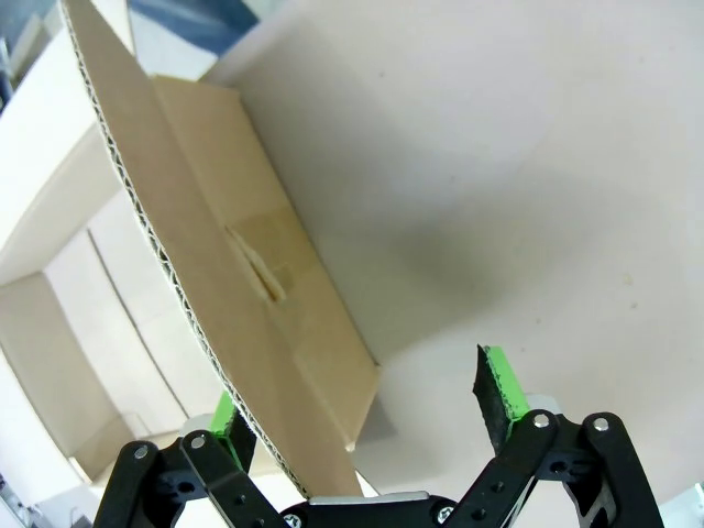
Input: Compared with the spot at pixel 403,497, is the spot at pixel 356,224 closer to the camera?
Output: No.
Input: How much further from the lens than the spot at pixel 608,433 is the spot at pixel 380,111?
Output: 17.8 cm.
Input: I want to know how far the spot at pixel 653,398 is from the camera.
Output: 26.0 cm.
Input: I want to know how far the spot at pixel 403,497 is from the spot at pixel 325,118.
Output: 25.3 cm.
